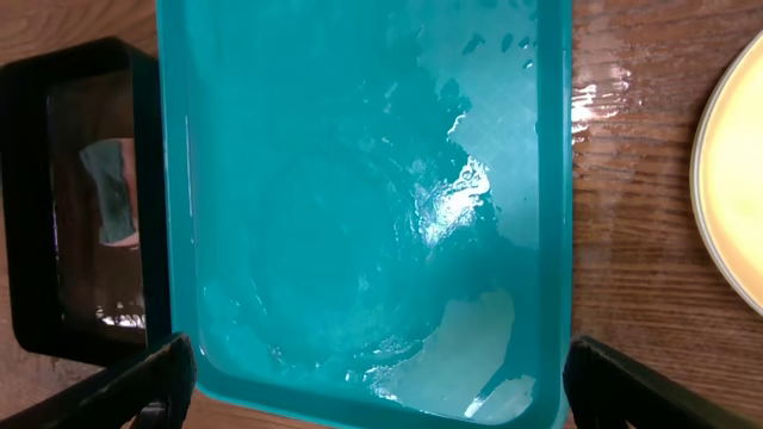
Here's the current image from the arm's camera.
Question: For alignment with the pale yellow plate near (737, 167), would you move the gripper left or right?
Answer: Right.

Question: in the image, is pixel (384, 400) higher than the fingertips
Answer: No.

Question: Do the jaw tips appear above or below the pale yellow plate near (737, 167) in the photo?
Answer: The jaw tips appear below the pale yellow plate near (737, 167) in the photo.

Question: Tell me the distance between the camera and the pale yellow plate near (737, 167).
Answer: I'd estimate 18.9 cm.

